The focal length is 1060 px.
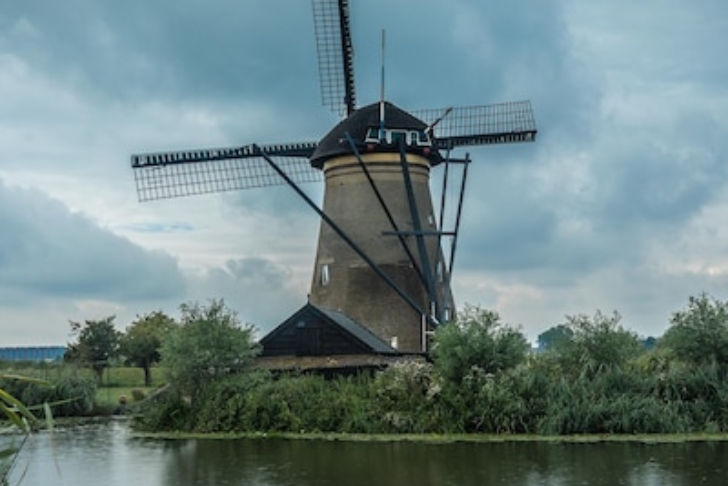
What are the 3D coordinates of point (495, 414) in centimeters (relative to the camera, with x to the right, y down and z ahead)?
(326, 423, 2614)

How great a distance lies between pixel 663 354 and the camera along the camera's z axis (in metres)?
29.7

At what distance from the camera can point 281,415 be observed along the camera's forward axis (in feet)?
91.4

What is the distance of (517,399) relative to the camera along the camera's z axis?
2616cm

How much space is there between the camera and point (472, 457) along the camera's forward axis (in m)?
21.6

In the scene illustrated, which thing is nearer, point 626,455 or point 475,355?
point 626,455

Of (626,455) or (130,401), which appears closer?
(626,455)

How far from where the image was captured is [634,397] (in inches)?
1047

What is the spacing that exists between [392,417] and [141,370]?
37.7m

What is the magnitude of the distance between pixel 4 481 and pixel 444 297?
31.4 metres

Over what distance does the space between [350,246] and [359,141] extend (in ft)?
11.8

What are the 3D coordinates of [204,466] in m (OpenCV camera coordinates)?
(-3.17, 4.46, 21.03)

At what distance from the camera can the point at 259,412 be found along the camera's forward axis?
2832 cm

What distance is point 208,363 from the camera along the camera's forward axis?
29.6 m

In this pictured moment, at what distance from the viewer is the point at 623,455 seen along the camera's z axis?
2162 centimetres

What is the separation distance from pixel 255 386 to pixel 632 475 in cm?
1325

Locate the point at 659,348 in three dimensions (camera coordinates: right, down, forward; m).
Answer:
(8.27, 2.95, 29.64)

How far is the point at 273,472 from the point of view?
64.7 ft

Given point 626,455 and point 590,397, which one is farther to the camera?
point 590,397

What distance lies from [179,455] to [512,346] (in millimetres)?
9312

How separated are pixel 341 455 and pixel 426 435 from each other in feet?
12.6

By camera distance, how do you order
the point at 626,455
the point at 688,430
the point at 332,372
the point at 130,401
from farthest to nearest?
the point at 130,401
the point at 332,372
the point at 688,430
the point at 626,455

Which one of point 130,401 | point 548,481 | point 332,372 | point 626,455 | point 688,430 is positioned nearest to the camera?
point 548,481
